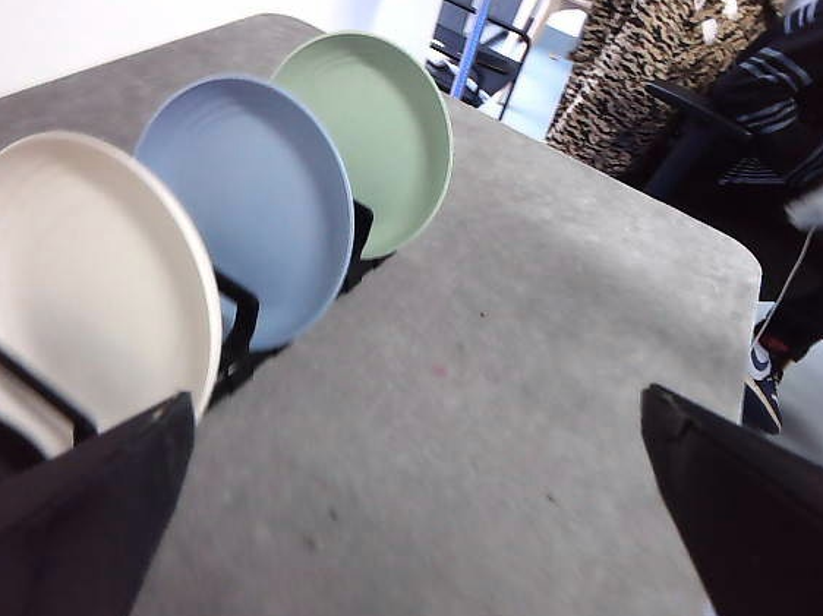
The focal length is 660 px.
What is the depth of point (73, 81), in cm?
74.6
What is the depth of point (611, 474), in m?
0.534
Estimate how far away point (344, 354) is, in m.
0.558
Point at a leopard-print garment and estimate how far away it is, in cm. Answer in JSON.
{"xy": [658, 27], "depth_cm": 147.1}
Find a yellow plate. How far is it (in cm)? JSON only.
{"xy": [79, 277], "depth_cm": 42.2}
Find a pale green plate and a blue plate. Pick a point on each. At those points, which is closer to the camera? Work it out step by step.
Pale green plate: at (372, 129), depth ≈ 60.1 cm
Blue plate: at (249, 204), depth ≈ 50.6 cm
Comparison: 50.6 < 60.1
Answer: blue plate
